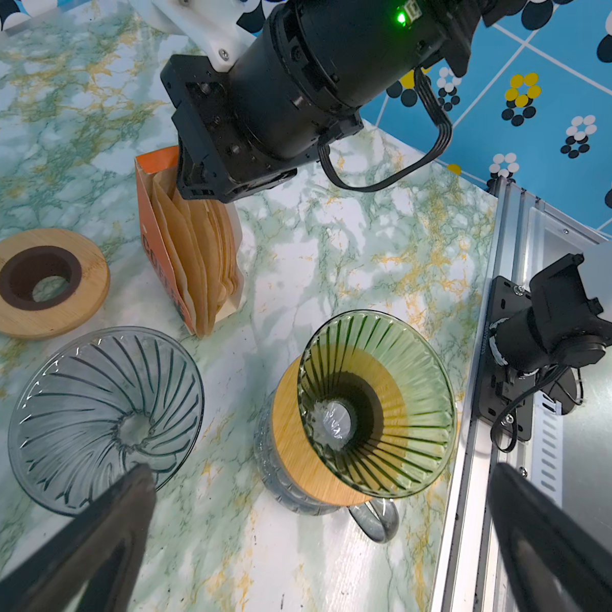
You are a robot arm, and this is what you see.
- How much does the wrist need to advance for the fingertips to be even with the orange box at (148, 212) (m)?
- 0.220 m
- Would the gripper have to move left or right to meet the orange box at (148, 212)?
- left
